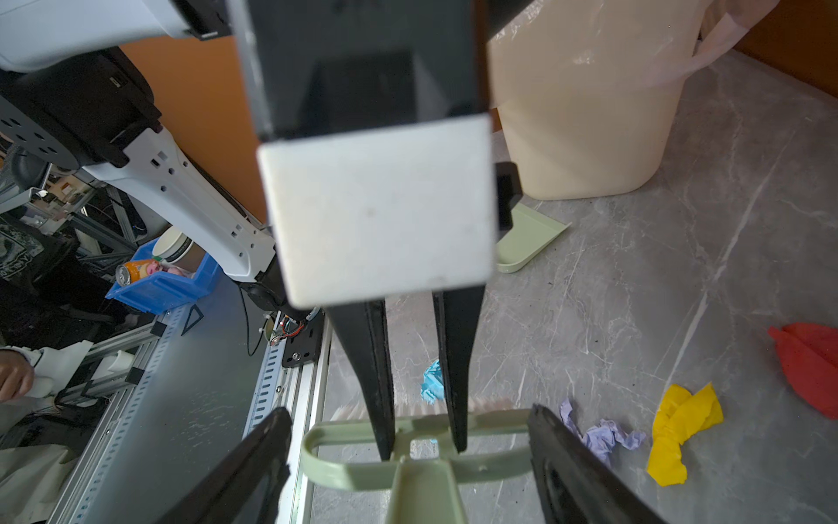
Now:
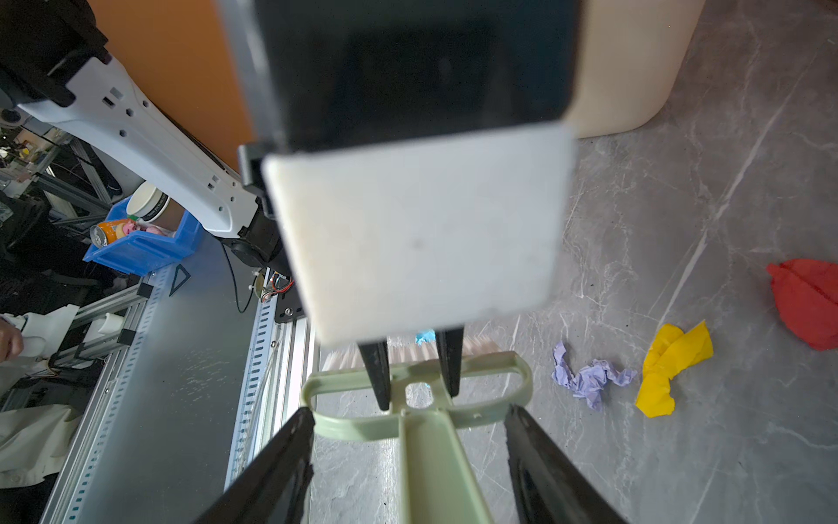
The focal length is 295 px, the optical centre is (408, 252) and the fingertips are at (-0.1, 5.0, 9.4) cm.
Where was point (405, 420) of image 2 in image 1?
[403, 467]
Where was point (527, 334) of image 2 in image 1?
[533, 390]
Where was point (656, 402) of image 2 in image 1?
[668, 469]
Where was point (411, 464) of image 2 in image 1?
[402, 511]
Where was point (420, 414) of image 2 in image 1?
[420, 463]
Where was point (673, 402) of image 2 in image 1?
[685, 469]
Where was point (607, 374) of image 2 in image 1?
[615, 436]
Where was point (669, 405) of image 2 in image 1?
[682, 473]
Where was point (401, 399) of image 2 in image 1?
[404, 451]
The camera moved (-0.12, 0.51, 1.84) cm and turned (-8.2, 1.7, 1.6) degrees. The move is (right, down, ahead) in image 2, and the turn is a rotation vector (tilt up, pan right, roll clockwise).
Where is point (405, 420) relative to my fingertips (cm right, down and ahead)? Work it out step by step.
In image 1: (403, 467)
Lens distortion: small, but non-square pixels can throw off triangulation
Estimated depth: about 10.5 cm
Right of the camera: about -0.1 cm
Down from the camera: about 5.6 cm
From the fingertips = (right, down, depth) - fingertips = (-0.1, 5.6, 10.5) - (-0.1, 5.0, 9.4) = (0.0, 0.6, 1.1) cm
If I closed now, would that point be between the fingertips? maybe
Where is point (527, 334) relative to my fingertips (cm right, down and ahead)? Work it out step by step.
In image 1: (533, 390)
Lens distortion: small
With the camera's turn undone = (533, 390) rotated by (8.2, -1.7, -1.6) degrees = (520, 337)
Shift in x = 520 - 527 = -7 px, too small to triangulate
Estimated depth: about 32.2 cm
Right of the camera: about 13.0 cm
Down from the camera: about 8.4 cm
From the fingertips = (right, down, depth) - fingertips = (13.0, 8.4, 32.2) - (-0.1, 5.0, 9.4) = (13.1, 3.4, 22.8) cm
If I closed now, would that point be between the fingertips? no
